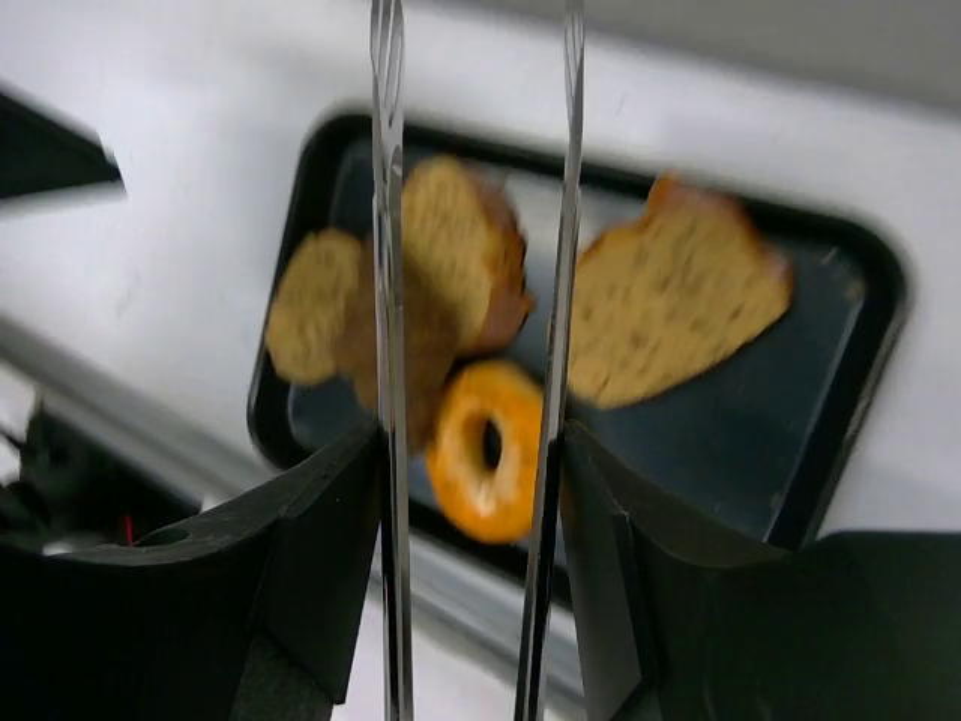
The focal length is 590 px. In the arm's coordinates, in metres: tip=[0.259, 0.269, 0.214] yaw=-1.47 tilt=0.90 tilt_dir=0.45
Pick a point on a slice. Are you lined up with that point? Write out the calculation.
Slice: pixel (679, 286)
Where the gripper would land if lowered vertically: (612, 381)
Error right in the picture ~ 0.034 m
Error up in the picture ~ 0.048 m
Picture right, in the arm's axes = (cos(yaw), sin(yaw)) = (cos(-1.47), sin(-1.47)) = (0.101, -0.995)
Picture up, in the arm's axes = (-sin(yaw), cos(yaw)) = (0.995, 0.101)
Move = error right * picture right + error up * picture up = 0.034 * (0.101, -0.995) + 0.048 * (0.995, 0.101) = (0.051, -0.029) m
Target = tip + move = (0.259, 0.269) + (0.051, -0.029) = (0.310, 0.240) m
Distance to move = sqrt(0.051**2 + (-0.029)**2) = 0.059 m
Lined up (within 0.02 m)? 0.059 >= 0.02, so no
